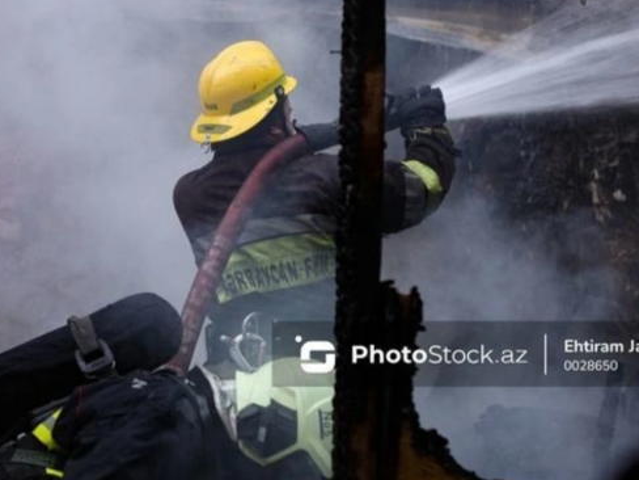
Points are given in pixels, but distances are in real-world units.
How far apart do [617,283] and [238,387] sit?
276 centimetres

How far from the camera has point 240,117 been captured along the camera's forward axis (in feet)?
13.9

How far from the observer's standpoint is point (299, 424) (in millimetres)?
3809

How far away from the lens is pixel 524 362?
6202mm

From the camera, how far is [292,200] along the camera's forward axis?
4014 mm

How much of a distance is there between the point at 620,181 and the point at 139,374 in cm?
326

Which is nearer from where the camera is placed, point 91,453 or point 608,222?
point 91,453

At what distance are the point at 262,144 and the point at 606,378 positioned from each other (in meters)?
2.34

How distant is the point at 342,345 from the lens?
2371 mm

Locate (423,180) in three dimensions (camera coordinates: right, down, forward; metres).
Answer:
(0.37, -0.21, 4.19)

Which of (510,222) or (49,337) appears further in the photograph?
(510,222)

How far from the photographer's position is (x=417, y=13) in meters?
7.85

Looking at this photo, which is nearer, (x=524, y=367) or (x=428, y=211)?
(x=428, y=211)

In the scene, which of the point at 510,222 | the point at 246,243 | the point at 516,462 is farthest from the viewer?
the point at 510,222

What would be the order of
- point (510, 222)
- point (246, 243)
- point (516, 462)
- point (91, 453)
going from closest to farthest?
1. point (91, 453)
2. point (246, 243)
3. point (516, 462)
4. point (510, 222)

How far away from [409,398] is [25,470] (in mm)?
1472

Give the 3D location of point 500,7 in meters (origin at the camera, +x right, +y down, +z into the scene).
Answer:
(1.16, -1.48, 7.51)

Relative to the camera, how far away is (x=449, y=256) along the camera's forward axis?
22.8ft

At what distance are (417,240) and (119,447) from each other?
4.23m

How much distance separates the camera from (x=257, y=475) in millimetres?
3828

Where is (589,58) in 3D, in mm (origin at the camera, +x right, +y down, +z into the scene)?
(1442, -967, 6275)

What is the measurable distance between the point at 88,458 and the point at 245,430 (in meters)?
0.72

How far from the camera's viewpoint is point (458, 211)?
6885 millimetres
